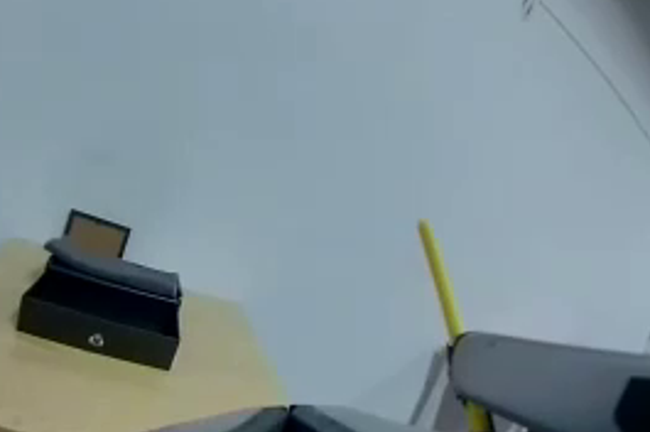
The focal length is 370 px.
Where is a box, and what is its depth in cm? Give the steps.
Location: (96, 303)
Edges: (44, 269), (177, 314)
Span in the image = √((177 - 44)² + (314 - 269)²) = 140 px
True span ≈ 24.2 cm
Distance from the camera = focal length × true span / span in the image = 370 × 24.2 / 140 = 64.0 cm
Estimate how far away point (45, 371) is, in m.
0.407
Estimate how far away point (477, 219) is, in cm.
122.0
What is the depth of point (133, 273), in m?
0.639
